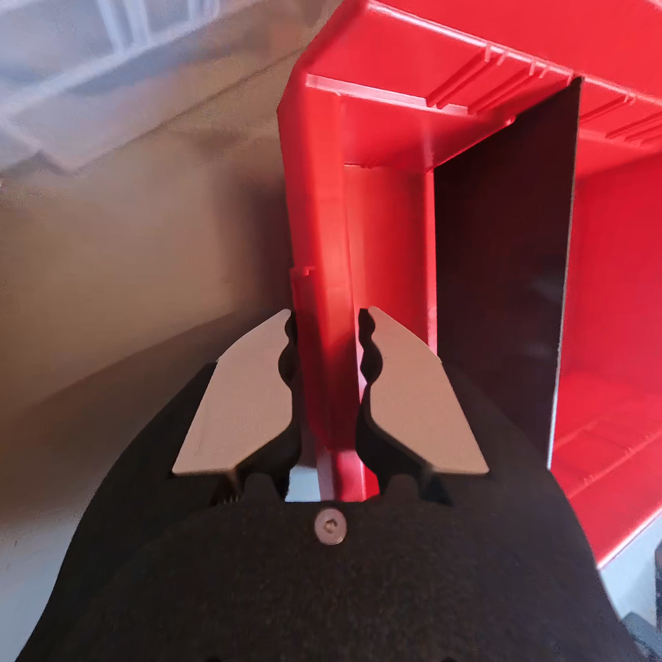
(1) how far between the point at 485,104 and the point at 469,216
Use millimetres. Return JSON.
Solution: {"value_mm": 51}
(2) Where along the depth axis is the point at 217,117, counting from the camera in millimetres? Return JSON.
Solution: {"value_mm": 135}
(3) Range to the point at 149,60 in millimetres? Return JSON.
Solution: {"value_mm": 122}
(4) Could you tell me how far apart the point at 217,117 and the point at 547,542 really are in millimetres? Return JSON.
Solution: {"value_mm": 190}
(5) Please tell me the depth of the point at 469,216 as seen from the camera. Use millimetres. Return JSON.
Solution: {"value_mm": 157}
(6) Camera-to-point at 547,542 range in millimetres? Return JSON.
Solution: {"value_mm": 51}
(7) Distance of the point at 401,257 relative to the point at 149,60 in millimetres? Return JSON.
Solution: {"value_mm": 153}
